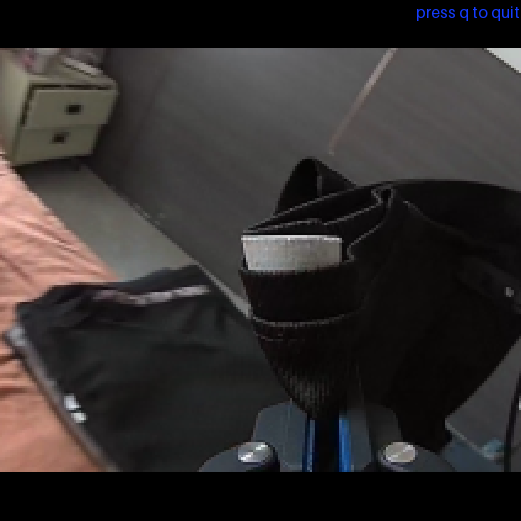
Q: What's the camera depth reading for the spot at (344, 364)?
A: It's 0.095 m away.
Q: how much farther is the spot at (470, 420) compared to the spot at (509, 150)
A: Around 0.293 m deeper.
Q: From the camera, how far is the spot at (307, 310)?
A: I'd say 0.091 m.
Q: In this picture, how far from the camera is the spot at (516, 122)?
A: The spot at (516, 122) sits about 0.936 m away.
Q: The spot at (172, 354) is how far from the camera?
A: 0.462 m, roughly.
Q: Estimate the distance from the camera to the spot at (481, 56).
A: Maybe 0.924 m.
